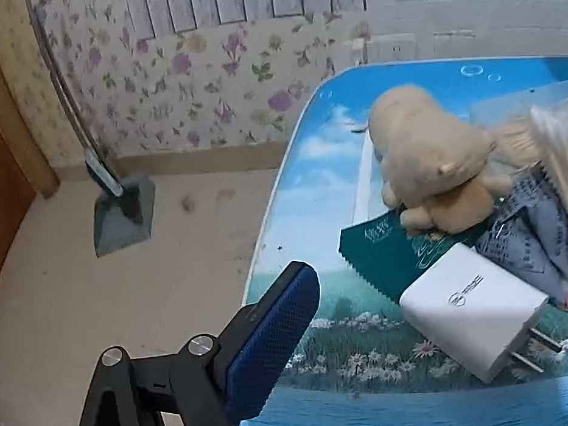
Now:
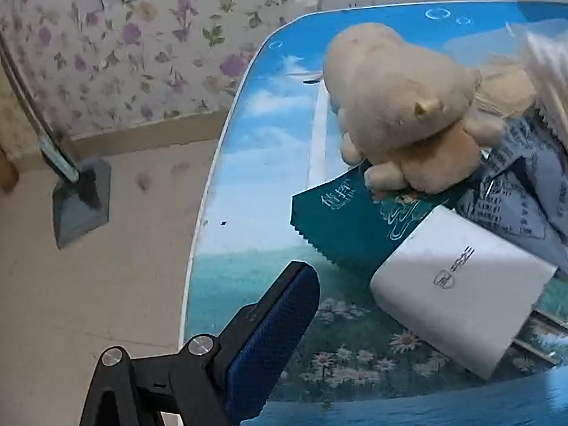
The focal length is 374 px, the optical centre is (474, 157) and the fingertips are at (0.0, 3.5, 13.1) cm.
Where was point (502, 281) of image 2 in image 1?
[503, 304]
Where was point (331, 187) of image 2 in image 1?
[373, 224]
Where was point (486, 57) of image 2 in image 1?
[507, 117]
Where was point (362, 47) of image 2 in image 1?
[401, 110]
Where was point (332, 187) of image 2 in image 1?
[374, 224]
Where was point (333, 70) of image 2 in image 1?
[377, 128]
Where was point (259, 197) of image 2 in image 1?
[310, 227]
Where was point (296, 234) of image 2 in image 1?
[342, 260]
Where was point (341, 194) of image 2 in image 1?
[381, 230]
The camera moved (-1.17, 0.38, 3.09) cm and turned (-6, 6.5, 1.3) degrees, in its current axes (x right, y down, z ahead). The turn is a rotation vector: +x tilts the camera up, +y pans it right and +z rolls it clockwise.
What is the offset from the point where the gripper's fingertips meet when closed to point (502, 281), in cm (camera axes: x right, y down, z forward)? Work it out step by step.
Same point in image 1: (503, 304)
Lens distortion: small
With the camera's turn undone = (503, 304) rotated by (6, -6.5, -1.3) degrees = (463, 260)
Parallax in x = 463 - 502 = -39 px
Pixels from centre = 463 - 474 = -11 px
Depth = (focal length * move right - pixels from centre * move ahead) / parallax = (374 * (-1.17) - (-11) * 3.09) / (-39) = (-437.58 - (-33.99)) / (-39) = -403.59 / (-39) = 10.3 cm
Right of the camera ≈ 0.8 cm
Down from the camera ≈ 3.6 cm
Offset = (right, down, depth) - fingertips = (0.8, 3.6, 10.3) - (0.0, 3.5, 13.1) = (0.8, 0.1, -2.8) cm
Would closing now pinch that exact spot? maybe
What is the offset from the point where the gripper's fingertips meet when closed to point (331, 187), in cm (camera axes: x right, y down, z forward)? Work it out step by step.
Same point in image 1: (373, 224)
Lens distortion: small
With the camera's turn undone = (373, 224) rotated by (6, -6.5, -1.3) degrees = (329, 189)
Parallax in x = 329 - 331 = -2 px, too small to triangulate
Depth by eye ≈ 14.5 cm
Right of the camera ≈ -5.8 cm
Down from the camera ≈ 1.3 cm
Offset = (right, down, depth) - fingertips = (-5.8, 1.3, 14.5) - (0.0, 3.5, 13.1) = (-5.8, -2.2, 1.4) cm
Would closing now pinch that exact spot? no
